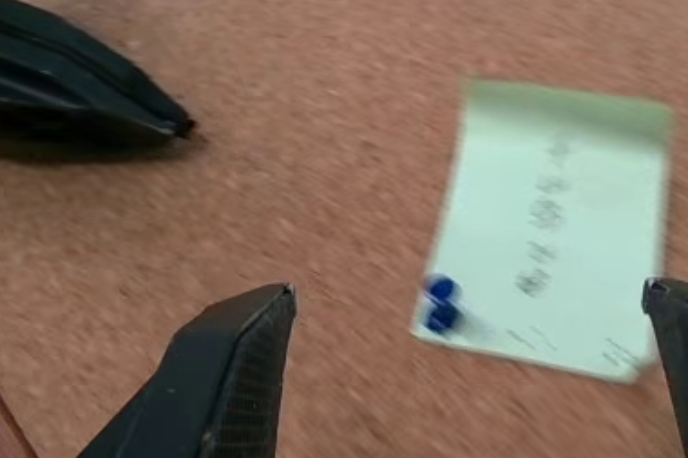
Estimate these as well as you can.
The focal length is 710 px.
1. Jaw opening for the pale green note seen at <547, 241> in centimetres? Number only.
5.7
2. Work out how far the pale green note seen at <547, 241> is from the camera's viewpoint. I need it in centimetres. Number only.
18.4
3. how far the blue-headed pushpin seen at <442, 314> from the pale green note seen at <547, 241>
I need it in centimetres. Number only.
3.7
